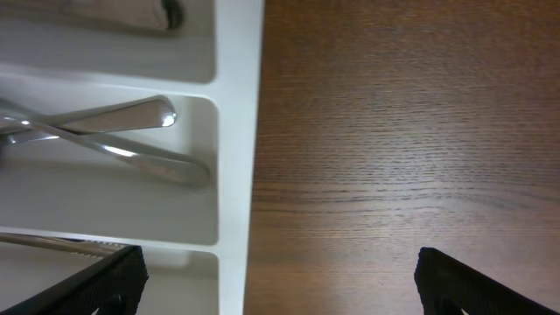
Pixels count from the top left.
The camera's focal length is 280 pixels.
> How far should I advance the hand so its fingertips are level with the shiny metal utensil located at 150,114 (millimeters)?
I'd say 104 mm.
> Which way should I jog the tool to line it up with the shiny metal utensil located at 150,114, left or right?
Left, no doubt.
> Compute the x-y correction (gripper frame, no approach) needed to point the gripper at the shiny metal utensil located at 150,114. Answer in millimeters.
It's 82 mm to the left and 20 mm up in the gripper's frame.
